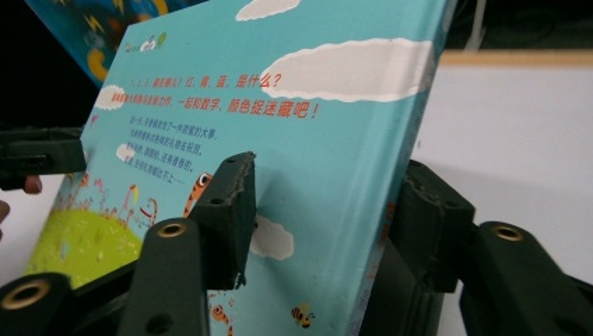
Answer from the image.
The book at (315, 105) sits 99 mm from the camera.
The estimated depth of the spot at (99, 123) from the camera is 248 mm.
Taking depth into account, the spot at (301, 219) and the book at (315, 105) are 37 mm apart.
The z-distance from the camera to the spot at (438, 44) is 84 mm.
The camera sees the spot at (34, 263) at a depth of 252 mm.
Straight-line distance, the spot at (306, 167) to the spot at (406, 108): 33 mm.
